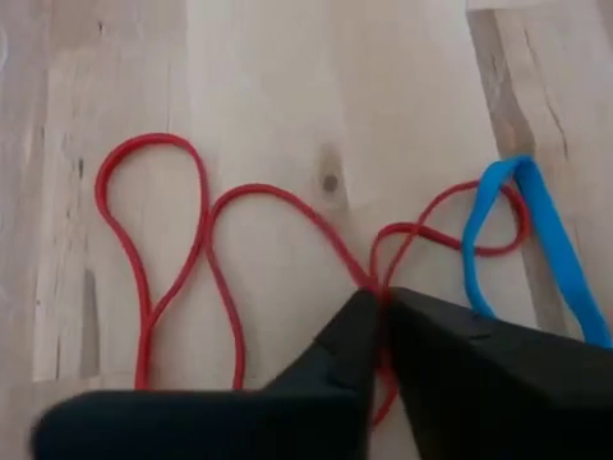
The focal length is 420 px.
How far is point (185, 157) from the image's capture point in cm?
12.2

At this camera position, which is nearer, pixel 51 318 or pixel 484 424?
pixel 484 424

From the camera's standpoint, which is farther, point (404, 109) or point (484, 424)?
point (404, 109)

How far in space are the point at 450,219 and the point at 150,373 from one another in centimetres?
8.8

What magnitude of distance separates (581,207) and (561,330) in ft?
0.114

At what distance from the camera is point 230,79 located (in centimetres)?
12.7

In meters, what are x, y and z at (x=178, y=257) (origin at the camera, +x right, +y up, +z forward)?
(-0.034, -0.007, 0.115)

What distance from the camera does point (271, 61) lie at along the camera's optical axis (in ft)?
0.418

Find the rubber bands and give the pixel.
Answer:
(326,228)

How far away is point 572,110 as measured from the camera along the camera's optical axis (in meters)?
0.116

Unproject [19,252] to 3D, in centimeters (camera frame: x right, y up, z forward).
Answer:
(-7.8, -0.6, 11.9)

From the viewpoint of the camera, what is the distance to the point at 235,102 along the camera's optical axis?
0.125 metres

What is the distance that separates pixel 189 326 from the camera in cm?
11.0

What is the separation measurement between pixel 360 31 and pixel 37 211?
10.8cm

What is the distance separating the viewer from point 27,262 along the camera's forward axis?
0.387 ft

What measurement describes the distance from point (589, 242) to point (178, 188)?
115 mm

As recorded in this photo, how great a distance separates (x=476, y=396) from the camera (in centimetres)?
5.8
